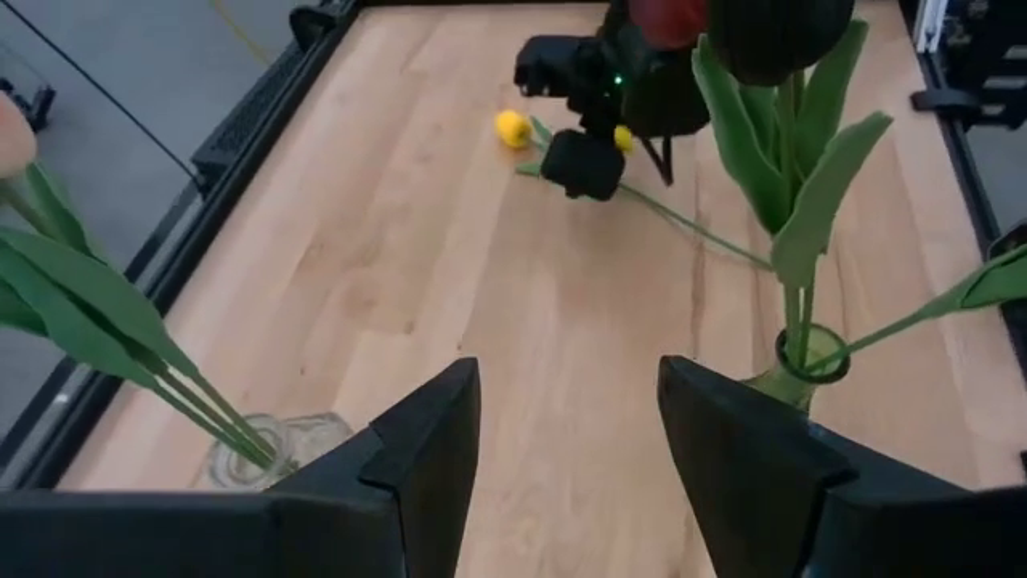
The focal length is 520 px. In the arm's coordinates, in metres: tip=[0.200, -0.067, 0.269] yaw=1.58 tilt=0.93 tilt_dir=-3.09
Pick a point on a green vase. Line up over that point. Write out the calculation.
Green vase: at (803, 357)
Where the gripper would land: (562, 554)
Gap right in the image ≈ 0.129 m
Gap up in the image ≈ 0.075 m
Image right, in the arm's axes = (cos(yaw), sin(yaw)) = (cos(1.58), sin(1.58)) = (-0.009, 1.000)
Image up, in the arm's axes = (-sin(yaw), cos(yaw)) = (-1.000, -0.009)
Move = gap right * image right + gap up * image up = 0.129 * (-0.009, 1.000) + 0.075 * (-1.000, -0.009) = (-0.076, 0.128) m
Target = tip + move = (0.200, -0.067) + (-0.076, 0.128) = (0.124, 0.061) m
Length of the move = sqrt((-0.076)^2 + 0.128^2) = 0.149 m
Already lined up (within 0.02 m)? 0.149 >= 0.02, so no
